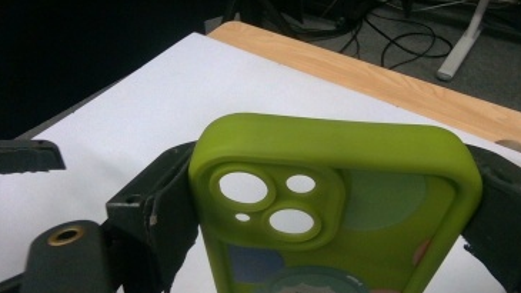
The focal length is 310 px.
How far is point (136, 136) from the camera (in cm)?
41.8
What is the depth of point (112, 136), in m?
0.420
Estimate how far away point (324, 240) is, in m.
0.084
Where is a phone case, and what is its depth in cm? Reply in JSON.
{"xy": [337, 202], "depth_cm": 7.6}
